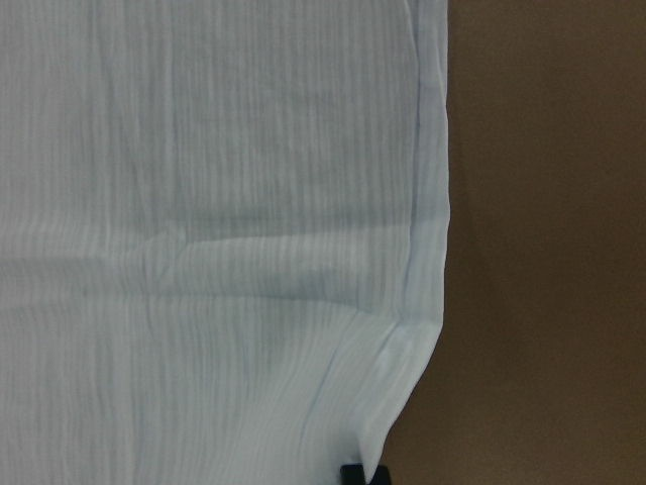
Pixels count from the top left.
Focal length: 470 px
<question>Camera distance of the cloth at column 404, row 354, in inches? Number only.</question>
<answer>8.4</answer>
<question>Give an estimate of the distance between the spot at pixel column 512, row 292 and the cloth at column 404, row 354. (in inches) Number only.</question>
<answer>2.2</answer>
<question>How far is the spot at pixel column 187, row 220 from me, looking through this camera, in inches? Number only.</question>
<answer>8.9</answer>
<question>Depth to the spot at pixel column 614, row 92, please. (in inches) Number only.</question>
<answer>8.2</answer>
<question>Tell me the distance from the viewpoint to the spot at pixel column 229, row 286. (in inches) Number only.</question>
<answer>8.8</answer>
<question>Give me the range from the camera to the spot at pixel column 134, row 60. (in inches) Number only.</question>
<answer>9.1</answer>
<question>How distant is the spot at pixel column 109, row 183 from the spot at pixel column 229, row 286, in inches? Number only.</question>
<answer>3.1</answer>
